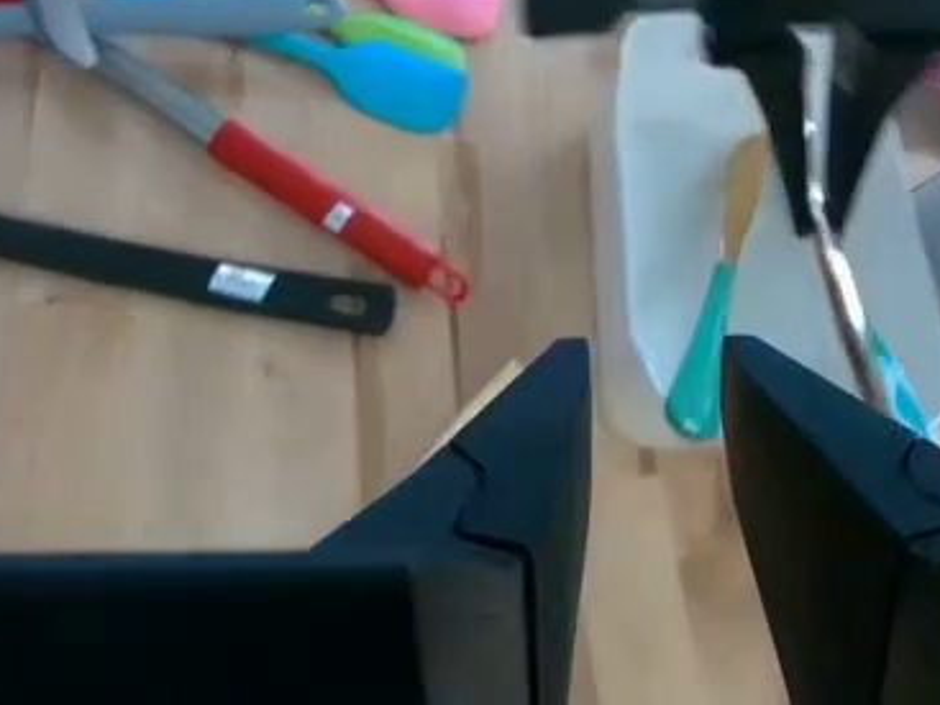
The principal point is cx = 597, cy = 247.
Prompt: What are the coordinates, in millimeters, of the small white label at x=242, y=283 in a camera-centered frame with axes x right, y down, z forward?
Response: [-149, 19, 354]

